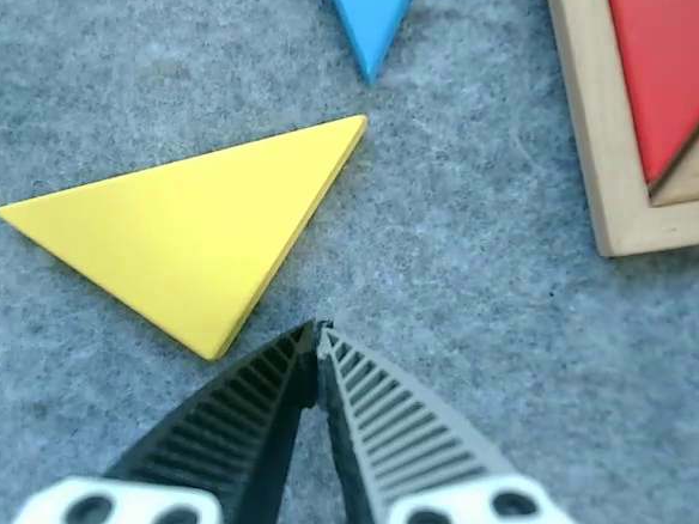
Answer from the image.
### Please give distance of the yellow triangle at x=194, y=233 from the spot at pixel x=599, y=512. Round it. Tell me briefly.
Estimated: 11 centimeters.

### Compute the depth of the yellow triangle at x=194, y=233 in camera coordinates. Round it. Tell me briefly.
Approximately 12 centimeters.

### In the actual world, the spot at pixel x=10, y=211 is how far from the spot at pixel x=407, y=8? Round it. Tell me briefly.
11 centimeters

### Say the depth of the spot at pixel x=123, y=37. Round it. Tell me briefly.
Estimated at 14 centimeters.

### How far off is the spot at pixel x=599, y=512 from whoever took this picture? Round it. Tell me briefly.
That's 12 centimeters.

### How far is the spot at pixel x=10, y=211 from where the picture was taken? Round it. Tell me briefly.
13 centimeters, roughly.

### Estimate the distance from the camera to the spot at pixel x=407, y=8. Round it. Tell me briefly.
I'd estimate 13 centimeters.

